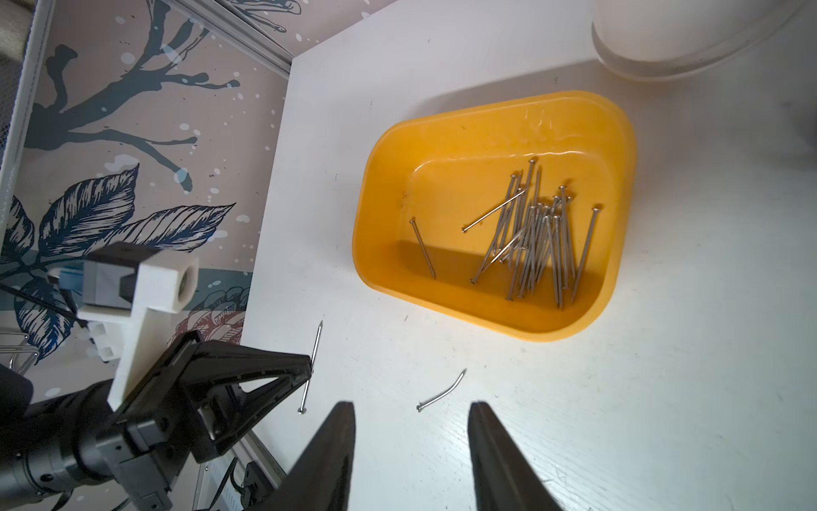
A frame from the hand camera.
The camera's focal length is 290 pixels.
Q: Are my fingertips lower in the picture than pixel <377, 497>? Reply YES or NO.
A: NO
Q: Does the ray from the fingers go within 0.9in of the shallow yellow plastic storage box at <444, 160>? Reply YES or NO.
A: NO
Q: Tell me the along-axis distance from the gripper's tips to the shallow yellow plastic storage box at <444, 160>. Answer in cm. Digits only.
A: 27.6
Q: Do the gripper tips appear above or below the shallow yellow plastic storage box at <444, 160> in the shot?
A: below
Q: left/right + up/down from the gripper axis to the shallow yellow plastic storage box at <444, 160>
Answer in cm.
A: right by 3.7, up by 2.9
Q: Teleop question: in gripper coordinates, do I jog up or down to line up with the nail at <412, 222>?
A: down
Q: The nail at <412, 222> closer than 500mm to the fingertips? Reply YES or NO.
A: YES
